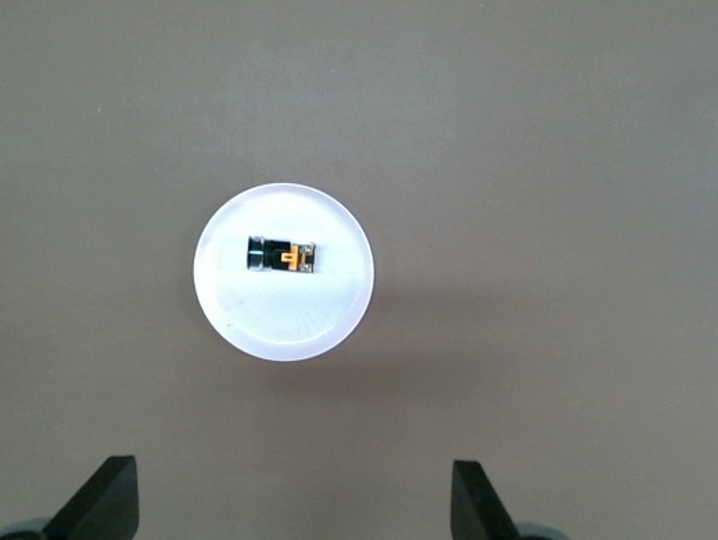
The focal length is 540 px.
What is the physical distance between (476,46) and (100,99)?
383mm

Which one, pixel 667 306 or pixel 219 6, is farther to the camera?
pixel 667 306

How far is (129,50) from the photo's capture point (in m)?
0.528

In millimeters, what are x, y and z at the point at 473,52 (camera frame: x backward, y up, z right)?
(-545, 218, 114)

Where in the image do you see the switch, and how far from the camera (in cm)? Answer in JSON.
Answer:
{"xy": [284, 256], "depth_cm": 55.1}

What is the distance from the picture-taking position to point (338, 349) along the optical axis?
578 millimetres

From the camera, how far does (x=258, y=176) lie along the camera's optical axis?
1.806ft

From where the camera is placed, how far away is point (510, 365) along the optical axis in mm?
589

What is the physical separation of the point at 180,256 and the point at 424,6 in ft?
1.161

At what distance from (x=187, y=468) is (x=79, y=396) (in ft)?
0.470

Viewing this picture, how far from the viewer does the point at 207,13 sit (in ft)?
1.730

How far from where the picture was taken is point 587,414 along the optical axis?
0.600m

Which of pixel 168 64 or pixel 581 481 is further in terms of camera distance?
pixel 581 481

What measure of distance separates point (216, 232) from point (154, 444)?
250mm

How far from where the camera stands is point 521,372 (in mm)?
591

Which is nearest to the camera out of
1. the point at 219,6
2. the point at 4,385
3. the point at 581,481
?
the point at 219,6

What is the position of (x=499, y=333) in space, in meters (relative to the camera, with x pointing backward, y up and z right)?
(-0.584, -0.069, 0.151)

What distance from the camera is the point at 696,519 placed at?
622 mm
